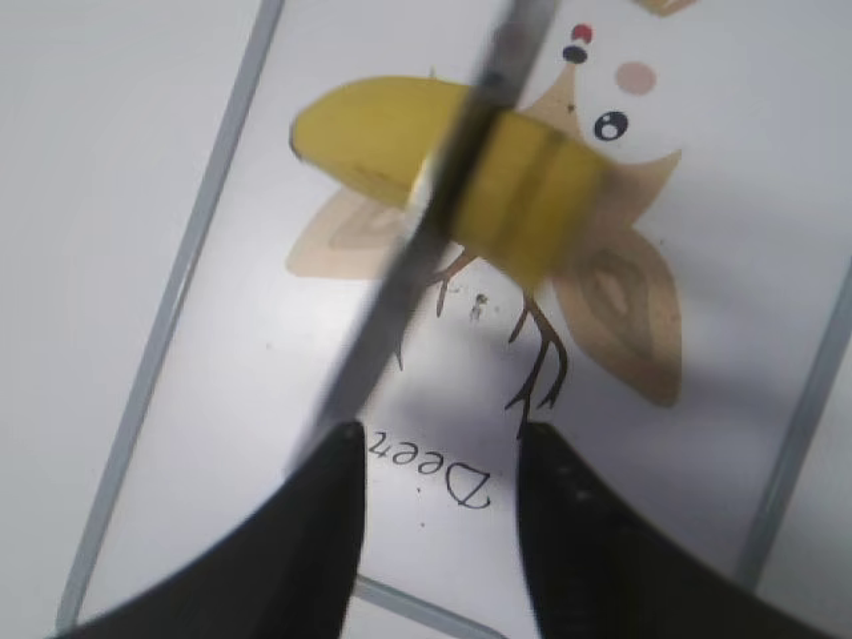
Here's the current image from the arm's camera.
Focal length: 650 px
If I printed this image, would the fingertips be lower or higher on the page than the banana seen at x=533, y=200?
Lower.

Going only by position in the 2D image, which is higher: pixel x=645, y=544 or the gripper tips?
The gripper tips.

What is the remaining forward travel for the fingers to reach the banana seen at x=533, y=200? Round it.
9 cm.

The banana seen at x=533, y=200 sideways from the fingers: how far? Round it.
Right by 3 cm.

